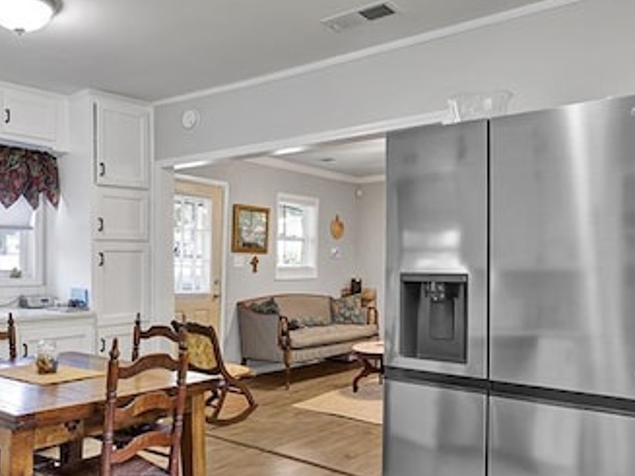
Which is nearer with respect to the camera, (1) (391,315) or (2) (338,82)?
(1) (391,315)

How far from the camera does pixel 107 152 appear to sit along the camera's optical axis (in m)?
4.48

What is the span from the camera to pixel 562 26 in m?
3.22

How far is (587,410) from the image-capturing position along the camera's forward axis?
2.23 metres

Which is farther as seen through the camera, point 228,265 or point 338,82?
point 228,265

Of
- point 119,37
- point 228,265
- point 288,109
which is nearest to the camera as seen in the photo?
point 119,37

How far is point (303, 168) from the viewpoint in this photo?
7943 mm

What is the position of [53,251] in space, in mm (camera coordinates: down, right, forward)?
(97, -1979, 4587)

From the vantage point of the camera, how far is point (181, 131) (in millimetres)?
4654

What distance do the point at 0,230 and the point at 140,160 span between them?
3.78ft

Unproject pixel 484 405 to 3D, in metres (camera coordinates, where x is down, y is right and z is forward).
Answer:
(0.60, 0.57, 2.40)

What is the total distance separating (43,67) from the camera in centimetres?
382

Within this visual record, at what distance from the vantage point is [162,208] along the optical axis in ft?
15.9

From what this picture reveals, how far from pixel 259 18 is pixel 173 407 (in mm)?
1939

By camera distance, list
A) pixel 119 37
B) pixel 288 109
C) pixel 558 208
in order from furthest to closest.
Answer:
1. pixel 288 109
2. pixel 119 37
3. pixel 558 208

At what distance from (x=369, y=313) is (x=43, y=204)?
4.90m

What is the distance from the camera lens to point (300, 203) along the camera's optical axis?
8.02m

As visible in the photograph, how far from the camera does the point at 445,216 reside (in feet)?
8.22

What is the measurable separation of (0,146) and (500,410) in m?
3.58

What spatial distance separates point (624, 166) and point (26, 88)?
3.62m

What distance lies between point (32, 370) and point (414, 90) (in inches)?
94.7

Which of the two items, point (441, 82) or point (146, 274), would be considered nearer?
point (441, 82)

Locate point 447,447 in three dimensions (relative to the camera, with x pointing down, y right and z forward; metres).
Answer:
(0.78, 0.47, 2.46)
